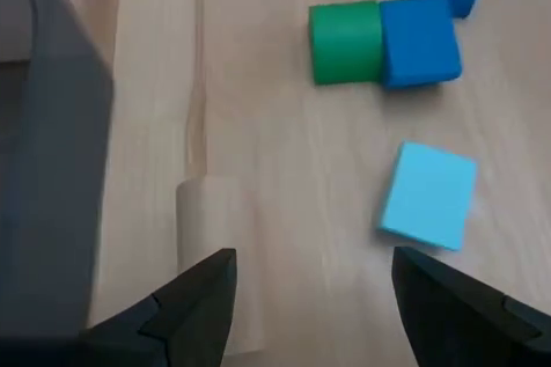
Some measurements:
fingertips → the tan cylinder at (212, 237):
1.7 in
